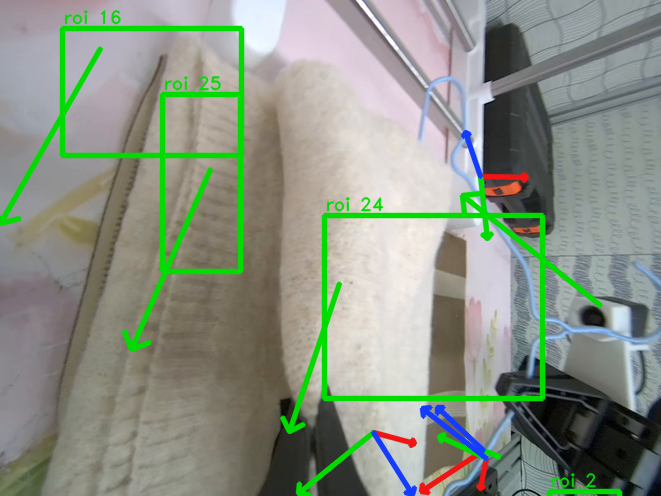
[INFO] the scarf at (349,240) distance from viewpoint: 4.0 inches
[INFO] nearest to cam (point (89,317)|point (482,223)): point (89,317)
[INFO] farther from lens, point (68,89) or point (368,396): point (68,89)
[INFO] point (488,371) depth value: 21.3 inches
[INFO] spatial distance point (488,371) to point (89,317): 24.0 inches
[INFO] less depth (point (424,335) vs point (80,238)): point (80,238)
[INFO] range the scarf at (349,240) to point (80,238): 5.2 inches
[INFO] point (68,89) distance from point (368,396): 7.4 inches
